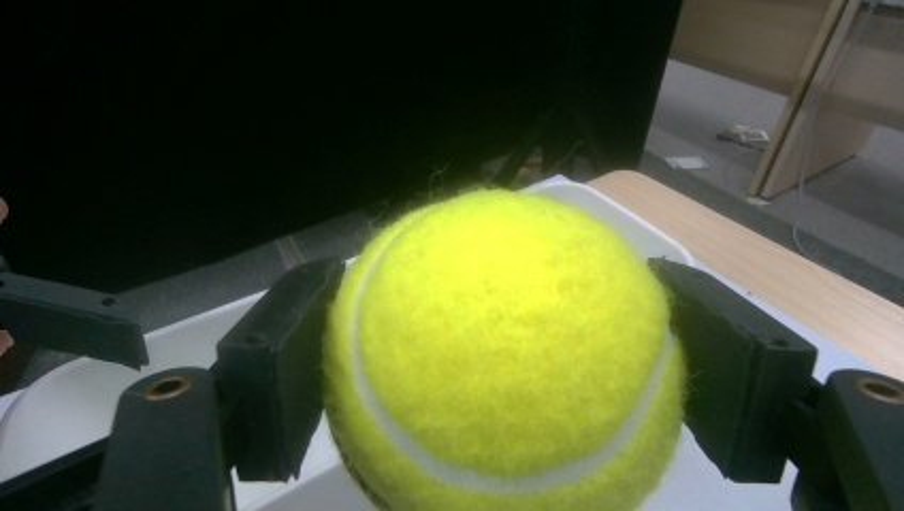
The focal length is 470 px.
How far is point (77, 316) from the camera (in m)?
0.13
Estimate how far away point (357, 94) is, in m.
1.17
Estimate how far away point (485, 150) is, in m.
1.49
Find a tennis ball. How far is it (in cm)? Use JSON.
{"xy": [504, 367], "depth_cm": 6.4}
